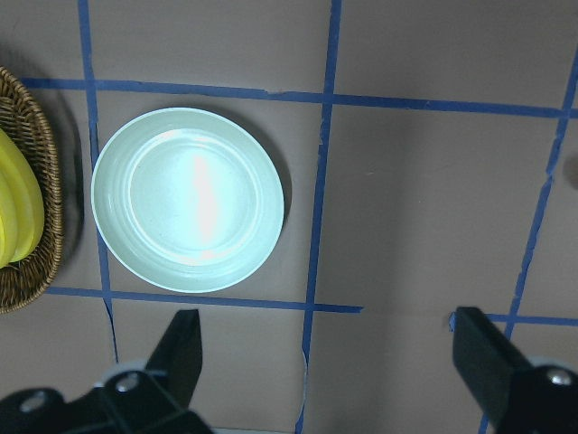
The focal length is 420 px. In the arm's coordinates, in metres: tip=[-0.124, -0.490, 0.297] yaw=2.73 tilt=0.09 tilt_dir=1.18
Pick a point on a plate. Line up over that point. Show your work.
Plate: pixel (187, 193)
Spot straight below the gripper: (312, 170)
Error right in the image ≈ -0.131 m
Error up in the image ≈ -0.021 m
Image right, in the arm's axes = (cos(yaw), sin(yaw)) = (cos(2.73), sin(2.73)) = (-0.916, 0.400)
Image up, in the arm's axes = (-sin(yaw), cos(yaw)) = (-0.400, -0.916)
Move = error right × image right + error up × image up = -0.131 × (-0.916, 0.400) + (-0.021) × (-0.400, -0.916) = (0.128, -0.033) m
Target = tip + move = (-0.124, -0.490) + (0.128, -0.033) = (0.004, -0.523) m
Distance to move = √(0.128² + (-0.033)²) = 0.132 m
Lined up before moving (within 0.02 m)? 0.132 ≥ 0.02, so no
